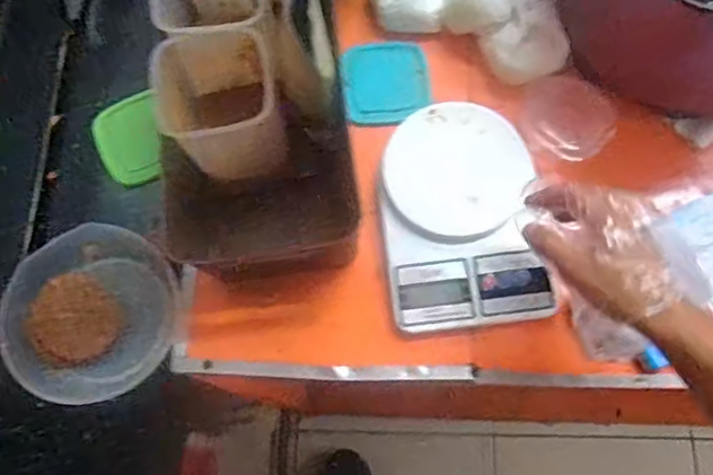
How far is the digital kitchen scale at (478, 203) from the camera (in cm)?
63.7
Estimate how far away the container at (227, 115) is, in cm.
57.7
